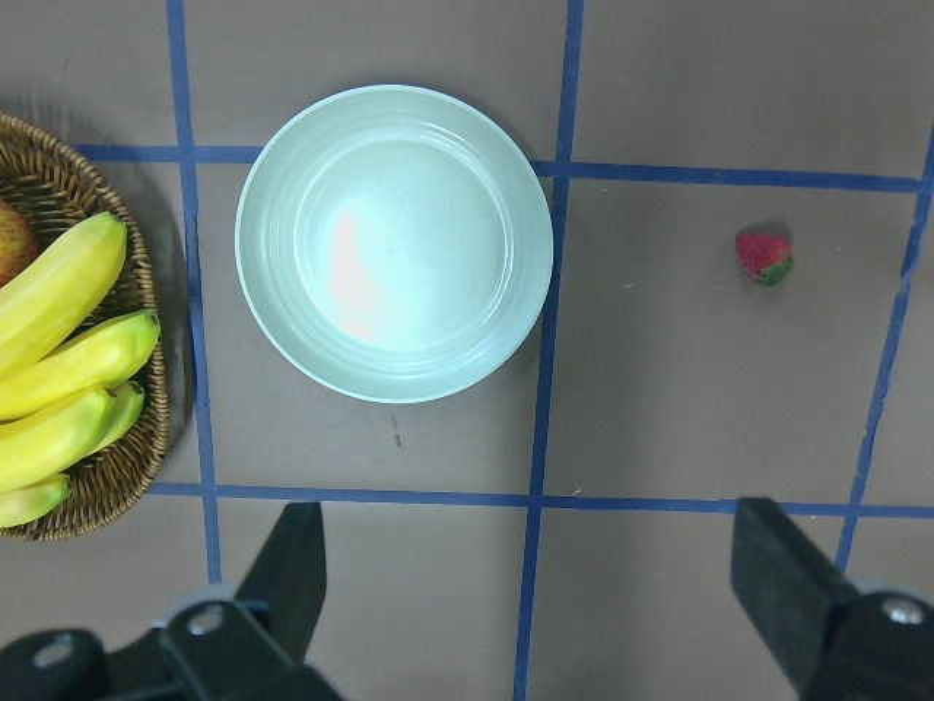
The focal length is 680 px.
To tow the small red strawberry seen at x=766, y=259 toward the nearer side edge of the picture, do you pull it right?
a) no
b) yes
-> b
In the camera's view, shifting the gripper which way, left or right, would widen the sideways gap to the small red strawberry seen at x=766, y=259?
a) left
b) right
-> a
